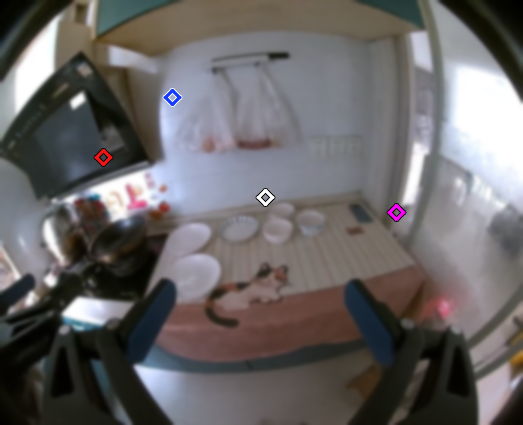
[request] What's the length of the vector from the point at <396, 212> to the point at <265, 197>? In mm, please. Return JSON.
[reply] {"value_mm": 651}
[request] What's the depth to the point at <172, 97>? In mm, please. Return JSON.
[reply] {"value_mm": 619}
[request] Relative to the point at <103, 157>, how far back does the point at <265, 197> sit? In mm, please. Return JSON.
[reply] {"value_mm": 431}
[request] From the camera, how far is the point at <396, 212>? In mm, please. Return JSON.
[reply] {"value_mm": 807}
